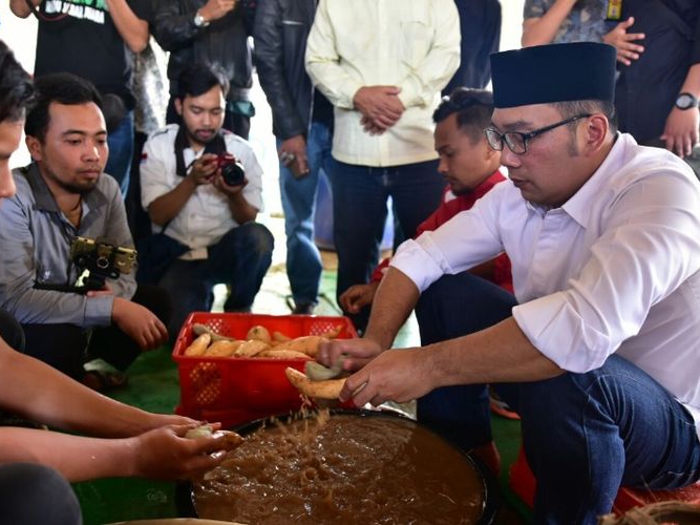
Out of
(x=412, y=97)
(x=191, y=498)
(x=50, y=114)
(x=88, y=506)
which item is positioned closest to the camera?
(x=191, y=498)

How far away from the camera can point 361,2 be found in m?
2.87

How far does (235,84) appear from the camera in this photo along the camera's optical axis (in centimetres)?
328

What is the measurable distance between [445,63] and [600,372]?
187 centimetres

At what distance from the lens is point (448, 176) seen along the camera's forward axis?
250 cm

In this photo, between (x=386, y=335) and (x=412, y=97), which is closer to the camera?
(x=386, y=335)

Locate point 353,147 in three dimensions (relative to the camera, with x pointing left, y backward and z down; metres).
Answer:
(-0.01, -2.96, -0.50)

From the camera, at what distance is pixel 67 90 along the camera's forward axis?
7.88 ft

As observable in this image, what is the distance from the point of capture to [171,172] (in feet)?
10.1

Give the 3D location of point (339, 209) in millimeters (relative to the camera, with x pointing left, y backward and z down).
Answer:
(47, -3063, -238)

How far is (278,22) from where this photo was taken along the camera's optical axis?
123 inches

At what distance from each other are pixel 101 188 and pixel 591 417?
1968mm

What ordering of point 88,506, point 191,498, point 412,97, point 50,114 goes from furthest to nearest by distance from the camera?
1. point 412,97
2. point 50,114
3. point 88,506
4. point 191,498

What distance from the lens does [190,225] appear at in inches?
121

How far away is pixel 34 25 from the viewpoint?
4604 mm

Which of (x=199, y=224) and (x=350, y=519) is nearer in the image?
(x=350, y=519)

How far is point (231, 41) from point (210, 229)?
90 cm

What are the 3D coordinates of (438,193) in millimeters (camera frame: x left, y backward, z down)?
(-388, -3003, -303)

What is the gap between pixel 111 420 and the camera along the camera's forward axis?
1.53 m

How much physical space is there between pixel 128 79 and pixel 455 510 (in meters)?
2.46

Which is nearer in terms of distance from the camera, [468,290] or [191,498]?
[191,498]

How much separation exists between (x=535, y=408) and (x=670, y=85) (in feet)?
5.99

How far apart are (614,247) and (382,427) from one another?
0.75 meters
